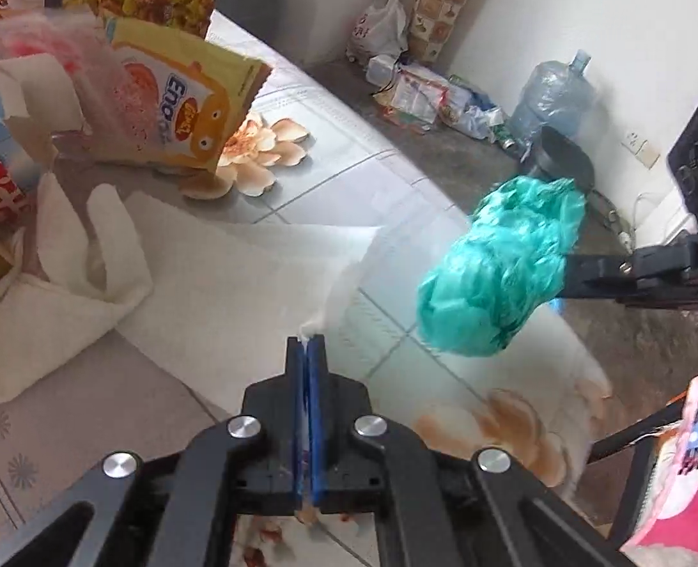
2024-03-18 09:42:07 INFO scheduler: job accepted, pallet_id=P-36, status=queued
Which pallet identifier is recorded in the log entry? P-36
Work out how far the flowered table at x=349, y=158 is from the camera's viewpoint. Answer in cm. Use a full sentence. The flowered table at x=349, y=158 lies at roughly 25.3 centimeters from the camera.
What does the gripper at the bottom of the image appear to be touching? A thin white sheet, resembling paper or cloth
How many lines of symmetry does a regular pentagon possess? A regular pentagon possesses five lines of symmetry.
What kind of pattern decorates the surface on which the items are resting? The surface is decorated with large flowers and a tile-like grid of lines.
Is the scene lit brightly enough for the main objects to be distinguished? Yes, the scene is bright enough for the main objects to be seen clearly.
